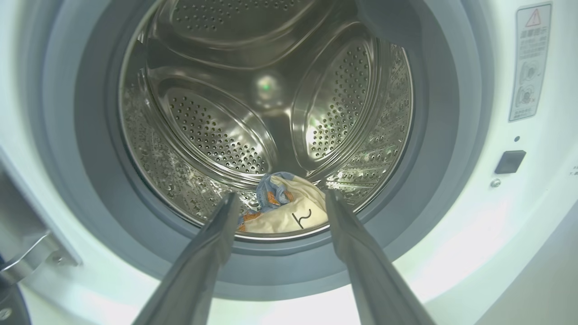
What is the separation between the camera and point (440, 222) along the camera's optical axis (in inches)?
8.56

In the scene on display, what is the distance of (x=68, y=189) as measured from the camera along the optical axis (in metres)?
0.151

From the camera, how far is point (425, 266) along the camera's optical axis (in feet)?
0.809

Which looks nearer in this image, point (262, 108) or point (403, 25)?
point (403, 25)

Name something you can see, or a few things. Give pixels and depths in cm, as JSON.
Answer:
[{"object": "grey-blue gasket", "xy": [81, 149], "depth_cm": 14.8}]

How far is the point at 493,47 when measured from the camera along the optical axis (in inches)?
5.44

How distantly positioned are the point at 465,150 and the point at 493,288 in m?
0.226

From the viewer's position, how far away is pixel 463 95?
150mm

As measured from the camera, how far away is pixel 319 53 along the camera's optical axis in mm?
428

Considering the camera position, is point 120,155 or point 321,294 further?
point 321,294

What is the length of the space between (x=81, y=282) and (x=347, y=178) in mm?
465

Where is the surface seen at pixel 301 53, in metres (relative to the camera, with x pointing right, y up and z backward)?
(0.027, 0.196, -0.421)

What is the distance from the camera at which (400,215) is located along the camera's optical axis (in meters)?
0.229

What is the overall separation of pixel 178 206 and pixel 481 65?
328 mm

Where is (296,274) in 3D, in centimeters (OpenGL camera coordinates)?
(1.0, -13.4, -25.0)

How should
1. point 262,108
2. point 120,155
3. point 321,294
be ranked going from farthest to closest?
point 262,108
point 321,294
point 120,155

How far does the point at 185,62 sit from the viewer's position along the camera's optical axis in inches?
16.18

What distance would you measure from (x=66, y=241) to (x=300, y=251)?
23.8 cm
